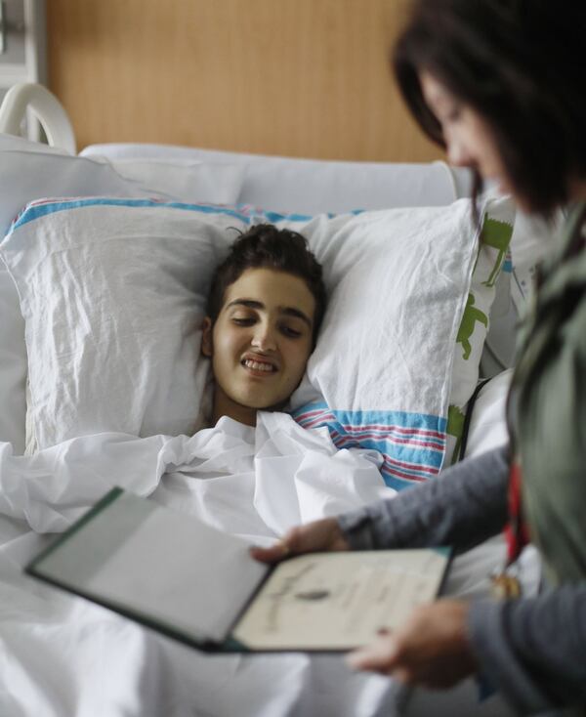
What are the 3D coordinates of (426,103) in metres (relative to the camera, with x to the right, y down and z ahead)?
(0.13, -0.24, 0.77)

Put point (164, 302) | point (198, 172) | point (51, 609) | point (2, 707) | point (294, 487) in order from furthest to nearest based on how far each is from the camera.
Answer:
point (198, 172)
point (164, 302)
point (294, 487)
point (51, 609)
point (2, 707)

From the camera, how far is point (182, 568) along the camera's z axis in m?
0.78

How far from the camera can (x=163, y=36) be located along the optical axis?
2248mm

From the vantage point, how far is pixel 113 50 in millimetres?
2279

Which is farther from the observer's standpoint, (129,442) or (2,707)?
(129,442)

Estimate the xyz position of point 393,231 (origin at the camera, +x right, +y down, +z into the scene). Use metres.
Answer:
(0.18, -0.23, 1.46)

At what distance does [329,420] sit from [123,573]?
0.65 metres

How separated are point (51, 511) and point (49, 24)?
1646mm

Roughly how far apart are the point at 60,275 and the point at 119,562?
765 millimetres

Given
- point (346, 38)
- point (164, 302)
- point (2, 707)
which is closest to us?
point (2, 707)

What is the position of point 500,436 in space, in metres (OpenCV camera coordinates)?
(0.30, 0.11, 1.16)

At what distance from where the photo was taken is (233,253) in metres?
1.54

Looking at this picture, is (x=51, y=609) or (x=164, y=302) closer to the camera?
(x=51, y=609)

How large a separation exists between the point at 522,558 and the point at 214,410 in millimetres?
687

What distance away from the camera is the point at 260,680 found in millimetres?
849

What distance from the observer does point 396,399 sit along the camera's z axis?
1255 mm

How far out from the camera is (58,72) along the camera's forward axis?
2316mm

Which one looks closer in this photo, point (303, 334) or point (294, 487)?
point (294, 487)

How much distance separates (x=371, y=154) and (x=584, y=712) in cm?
185

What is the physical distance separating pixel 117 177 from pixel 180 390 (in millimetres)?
517

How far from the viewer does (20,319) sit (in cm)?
146

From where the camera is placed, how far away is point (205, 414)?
1.46 metres
